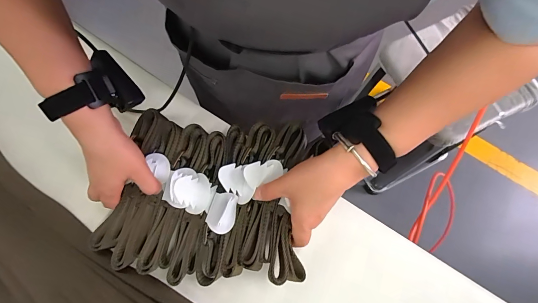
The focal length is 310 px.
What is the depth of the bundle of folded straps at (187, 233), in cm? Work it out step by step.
Edges: (90, 237), (291, 237)
True span ≈ 25.9 cm
Span in the image = 291 - 90 = 201 px
Depth = focal length * true span / span in the image = 310 * 25.9 / 201 = 39.9 cm
